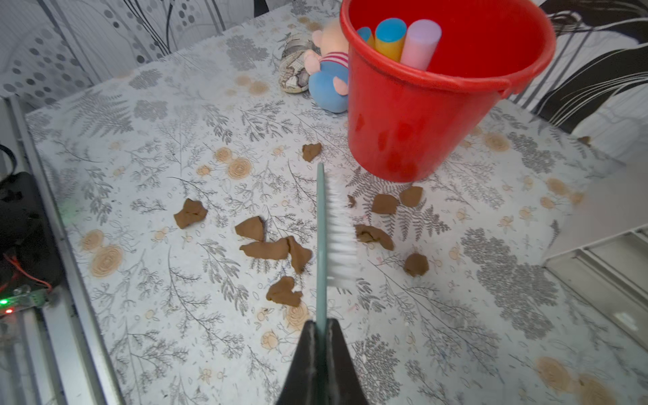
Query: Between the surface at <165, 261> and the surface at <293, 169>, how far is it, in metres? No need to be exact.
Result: ~0.21 metres
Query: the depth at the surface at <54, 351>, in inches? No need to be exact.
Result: ~10 inches
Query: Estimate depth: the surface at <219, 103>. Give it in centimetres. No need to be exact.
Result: ~43 centimetres
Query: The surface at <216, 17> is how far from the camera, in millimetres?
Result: ~567 millimetres
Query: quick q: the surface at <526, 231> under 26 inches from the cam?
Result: yep
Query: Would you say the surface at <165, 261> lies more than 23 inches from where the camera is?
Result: nope
